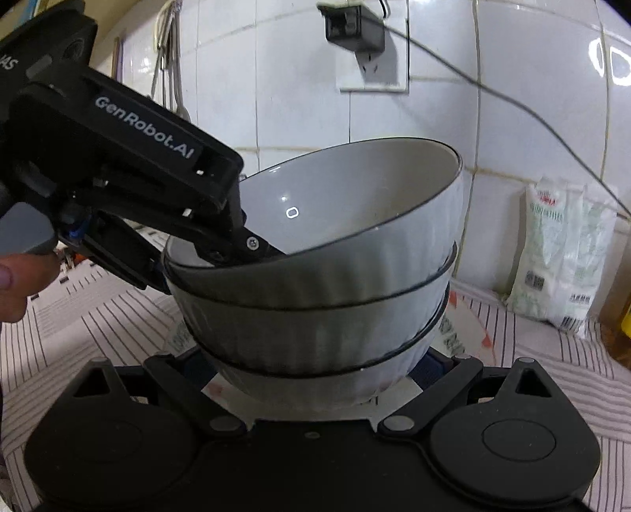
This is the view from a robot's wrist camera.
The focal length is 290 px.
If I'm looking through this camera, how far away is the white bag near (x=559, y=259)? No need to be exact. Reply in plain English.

Somewhere near 20 cm.

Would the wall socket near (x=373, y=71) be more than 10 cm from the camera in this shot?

yes

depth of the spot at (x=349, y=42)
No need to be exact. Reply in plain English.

It's 22 cm away.

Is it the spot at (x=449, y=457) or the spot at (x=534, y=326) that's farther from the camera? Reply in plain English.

The spot at (x=534, y=326) is further.

